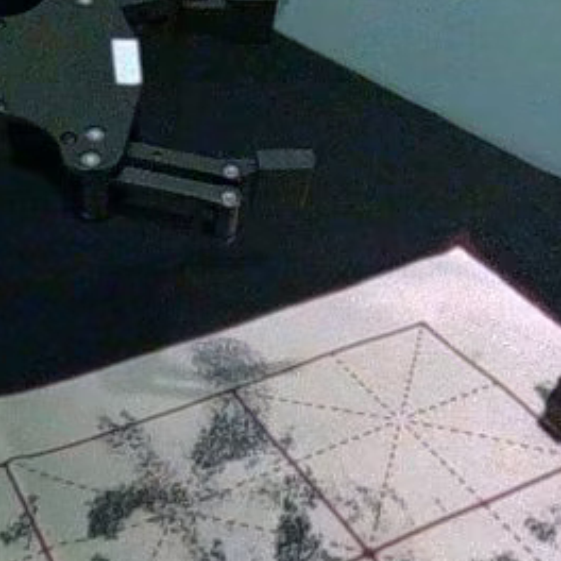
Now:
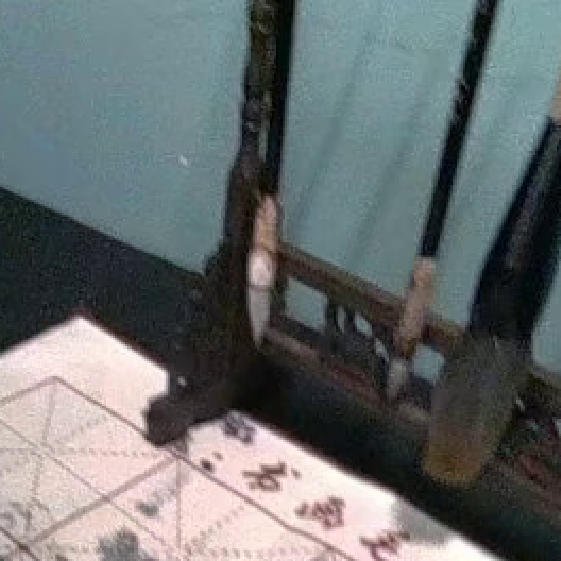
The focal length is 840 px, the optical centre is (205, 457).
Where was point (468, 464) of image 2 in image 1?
out of view
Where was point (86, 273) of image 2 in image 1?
[469, 193]
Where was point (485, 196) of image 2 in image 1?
out of view
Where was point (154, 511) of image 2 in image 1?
[549, 534]
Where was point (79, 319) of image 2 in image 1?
[458, 252]
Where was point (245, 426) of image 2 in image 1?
out of view
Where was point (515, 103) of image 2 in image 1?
out of view
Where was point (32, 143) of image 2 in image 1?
[417, 23]
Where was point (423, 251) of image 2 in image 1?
out of view
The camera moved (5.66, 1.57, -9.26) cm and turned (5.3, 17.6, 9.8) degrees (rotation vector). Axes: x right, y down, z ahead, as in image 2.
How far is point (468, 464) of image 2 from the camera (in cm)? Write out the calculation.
Match in image 1: out of view, so can't triangulate
Depth by eye ~ 32.8 cm
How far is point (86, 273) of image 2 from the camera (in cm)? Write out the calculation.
Match in image 1: (469, 193)
Lens distortion: small
Corrected for the turn = (469, 193) rotated by (-5.3, -17.6, -9.8) degrees = (162, 268)
Parallax in x = 162 - 86 = 76 px
Pixels from centre = 162 - 205 = -43 px
Depth = (focal length * move right - pixels from centre * move ahead) / parallax = (840 * 5.66 - (-43) * (-9.26)) / 76 = (4754.4 - 398.18) / 76 = 4356.22 / 76 = 57.3 cm
